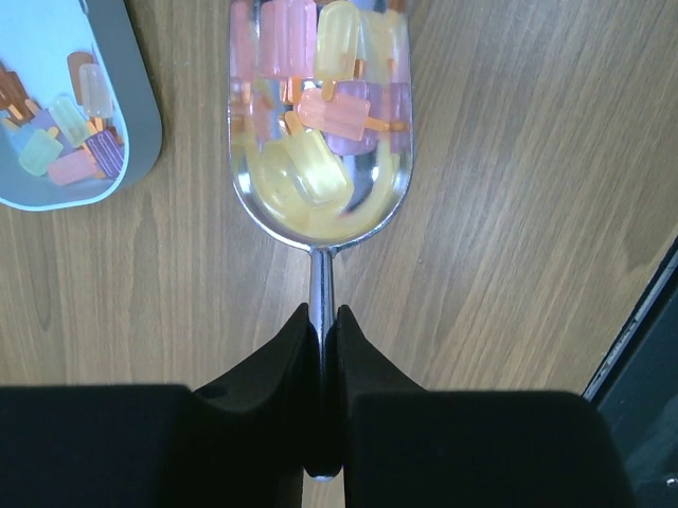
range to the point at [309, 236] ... 13.1 centimetres
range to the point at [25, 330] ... 31.6 centimetres
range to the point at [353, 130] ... 12.5 centimetres
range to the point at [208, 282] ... 28.1 centimetres
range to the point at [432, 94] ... 22.0 centimetres
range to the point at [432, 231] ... 25.1 centimetres
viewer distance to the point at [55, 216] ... 27.2 centimetres
